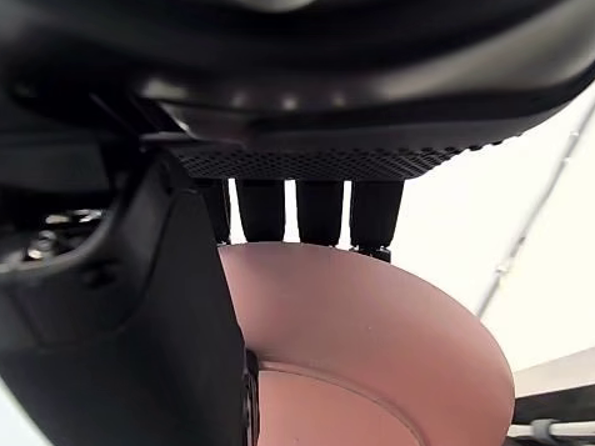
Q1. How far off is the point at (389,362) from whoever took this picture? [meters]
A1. around 0.116 metres

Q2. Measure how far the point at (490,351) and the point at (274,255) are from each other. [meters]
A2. around 0.086 metres

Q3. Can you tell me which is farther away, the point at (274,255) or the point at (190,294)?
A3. the point at (274,255)

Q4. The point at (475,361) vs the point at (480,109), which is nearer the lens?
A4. the point at (480,109)

